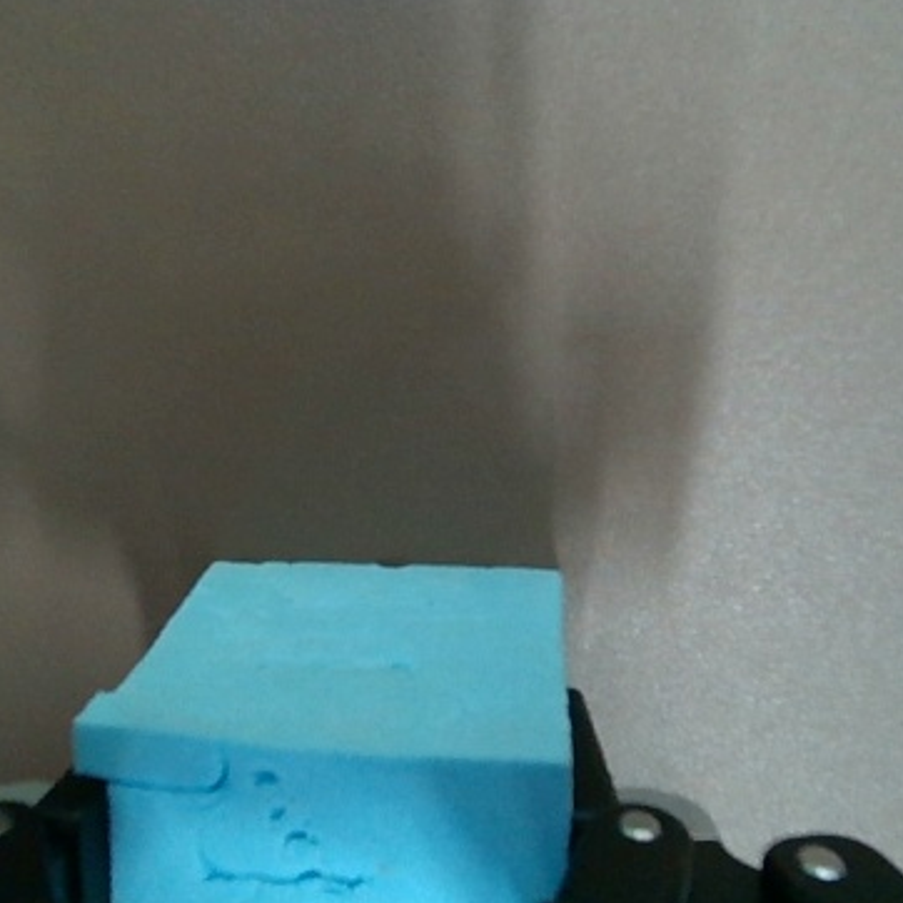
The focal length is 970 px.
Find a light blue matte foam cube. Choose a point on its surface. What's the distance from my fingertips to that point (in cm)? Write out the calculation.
Where the fingertips would meet: at (361, 765), depth: about 16.4 cm
Light blue matte foam cube: at (333, 749), depth: about 11.1 cm
Ahead = object depth - fingertip depth = 11.1 - 16.4 = -5.3 cm
Right of the fingertips: about 0.0 cm
Down from the fingertips: about -2.2 cm
Straight-line distance = sqrt(ahead^2 + right^2 + down^2) = sqrt((-5.3)^2 + 0.0^2 + (-2.2)^2) = 5.7 cm
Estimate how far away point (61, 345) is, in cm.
16.3
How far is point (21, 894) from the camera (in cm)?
9.4
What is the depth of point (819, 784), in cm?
17.1
